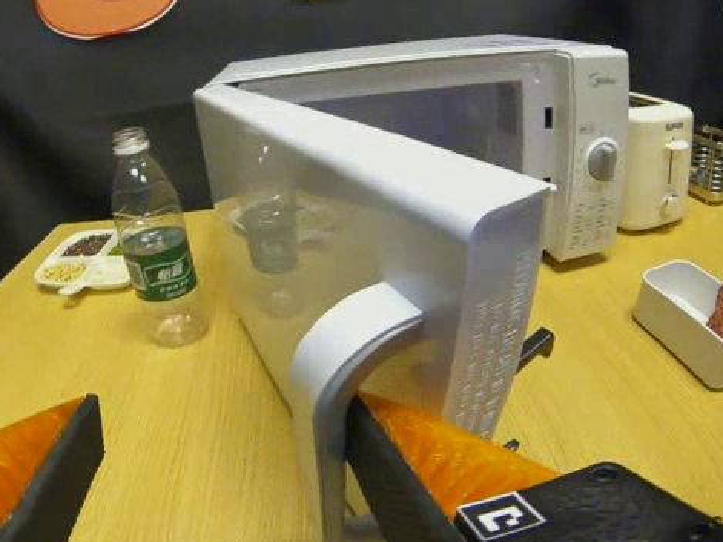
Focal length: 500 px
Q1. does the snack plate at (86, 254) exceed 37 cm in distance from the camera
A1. yes

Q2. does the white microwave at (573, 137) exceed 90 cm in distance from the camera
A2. no

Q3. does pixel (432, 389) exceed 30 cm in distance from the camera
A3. no

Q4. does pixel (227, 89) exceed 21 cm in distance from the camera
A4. yes

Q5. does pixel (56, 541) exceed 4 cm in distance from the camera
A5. yes

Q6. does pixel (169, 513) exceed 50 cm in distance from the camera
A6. no

